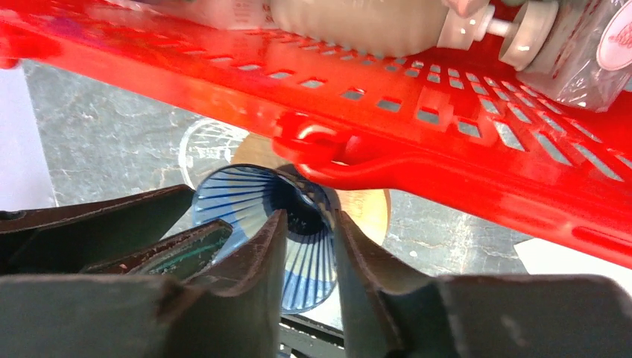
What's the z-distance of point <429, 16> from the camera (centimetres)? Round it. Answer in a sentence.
Looking through the camera, point <429, 16> is about 23 cm away.
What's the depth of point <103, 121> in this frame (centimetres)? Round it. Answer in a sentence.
The z-distance from the camera to point <103, 121> is 48 cm.
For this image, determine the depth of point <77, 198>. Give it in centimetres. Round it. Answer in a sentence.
The distance from the camera to point <77, 198> is 57 cm.
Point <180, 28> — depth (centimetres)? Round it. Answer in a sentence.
Along the camera's viewing axis, point <180, 28> is 21 cm out.
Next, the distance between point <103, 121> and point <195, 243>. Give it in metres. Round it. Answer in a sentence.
The estimated distance from point <195, 243> to point <103, 121> is 0.43 m.
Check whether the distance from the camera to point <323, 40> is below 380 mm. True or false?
True
